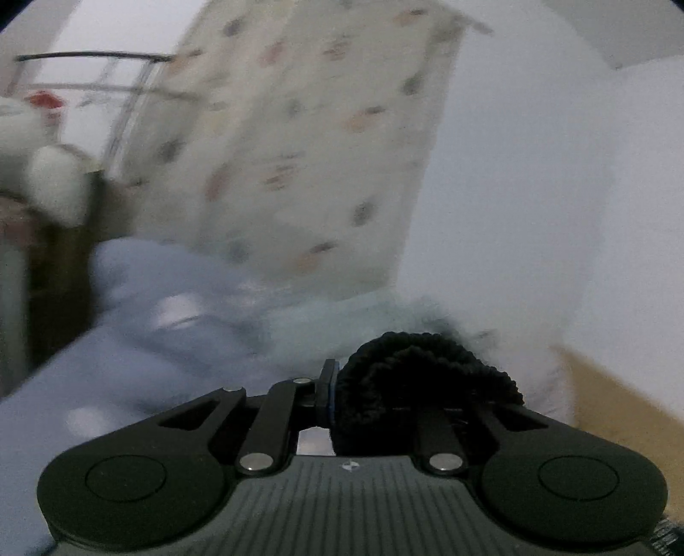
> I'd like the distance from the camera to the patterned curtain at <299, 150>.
roughly 96.2 cm
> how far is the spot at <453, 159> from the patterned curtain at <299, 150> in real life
roughly 53.4 cm
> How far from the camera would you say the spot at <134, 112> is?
roughly 79.3 cm
